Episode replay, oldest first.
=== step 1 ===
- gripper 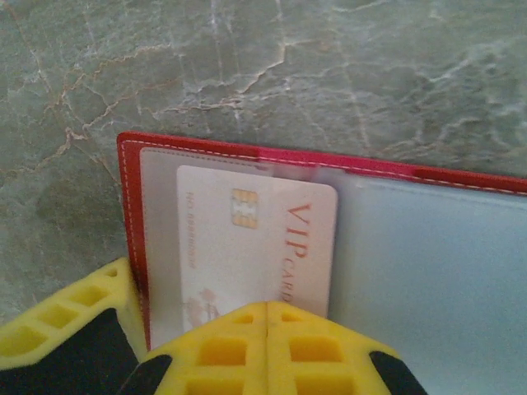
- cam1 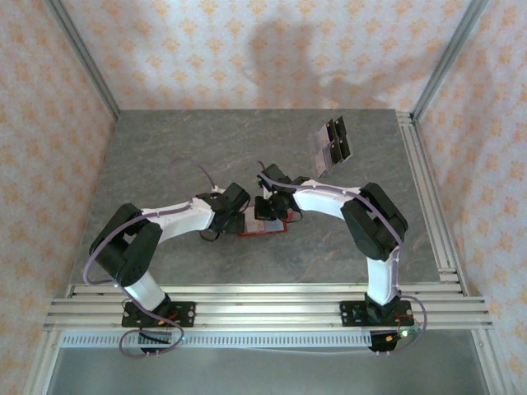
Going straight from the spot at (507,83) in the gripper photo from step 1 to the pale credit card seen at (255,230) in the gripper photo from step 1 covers 73 millimetres.
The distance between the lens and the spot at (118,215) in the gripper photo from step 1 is 137 millimetres.
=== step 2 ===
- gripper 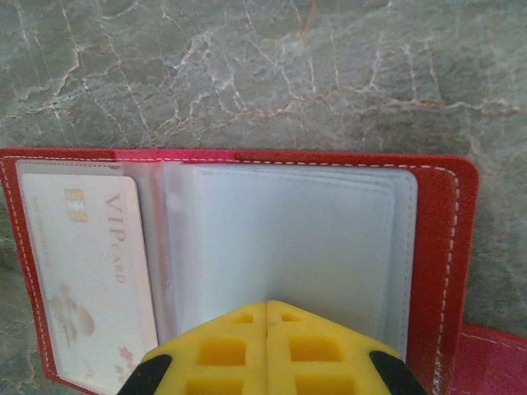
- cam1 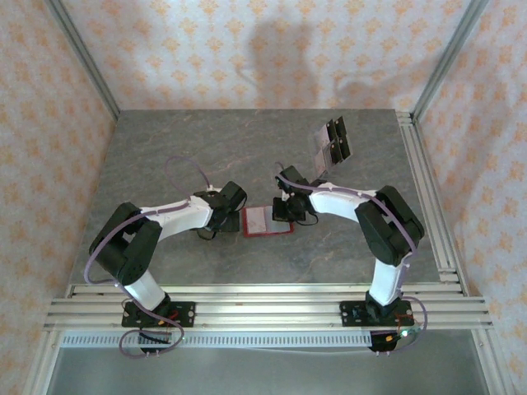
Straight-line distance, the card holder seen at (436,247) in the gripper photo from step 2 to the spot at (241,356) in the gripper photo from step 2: 51 millimetres.
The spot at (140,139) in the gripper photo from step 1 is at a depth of 116 millimetres.
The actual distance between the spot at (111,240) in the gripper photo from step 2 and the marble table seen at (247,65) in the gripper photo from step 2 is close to 74 millimetres.
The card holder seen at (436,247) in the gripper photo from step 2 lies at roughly 74 millimetres from the camera.
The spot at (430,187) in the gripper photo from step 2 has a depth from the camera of 72 millimetres.
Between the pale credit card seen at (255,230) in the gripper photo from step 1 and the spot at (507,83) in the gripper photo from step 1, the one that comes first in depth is the spot at (507,83) in the gripper photo from step 1.
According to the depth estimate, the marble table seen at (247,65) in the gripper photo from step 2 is 85 millimetres from the camera.
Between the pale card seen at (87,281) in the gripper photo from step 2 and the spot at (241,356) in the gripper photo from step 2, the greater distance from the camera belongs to the pale card seen at (87,281) in the gripper photo from step 2.
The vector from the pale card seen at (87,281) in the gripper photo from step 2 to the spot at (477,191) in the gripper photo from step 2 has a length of 129 millimetres.
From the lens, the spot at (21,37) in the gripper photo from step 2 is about 113 millimetres away.
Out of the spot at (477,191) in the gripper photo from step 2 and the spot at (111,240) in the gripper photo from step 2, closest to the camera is the spot at (477,191) in the gripper photo from step 2.
